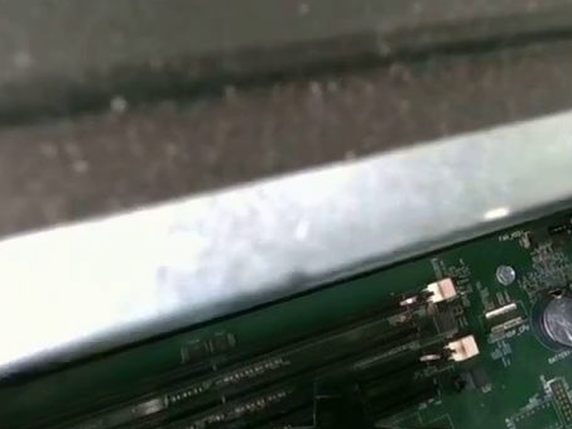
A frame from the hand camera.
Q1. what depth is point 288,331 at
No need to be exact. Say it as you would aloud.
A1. Seventeen centimetres.

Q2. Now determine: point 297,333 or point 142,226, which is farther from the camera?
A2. Point 297,333.

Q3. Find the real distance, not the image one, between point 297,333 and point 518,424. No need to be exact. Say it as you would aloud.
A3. Nine centimetres.

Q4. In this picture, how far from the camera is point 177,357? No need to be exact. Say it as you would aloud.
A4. Sixteen centimetres.

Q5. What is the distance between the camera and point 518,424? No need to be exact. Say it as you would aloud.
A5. Eighteen centimetres.

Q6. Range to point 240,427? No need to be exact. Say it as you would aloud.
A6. Sixteen centimetres.

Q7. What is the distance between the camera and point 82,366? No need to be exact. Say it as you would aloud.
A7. Sixteen centimetres.

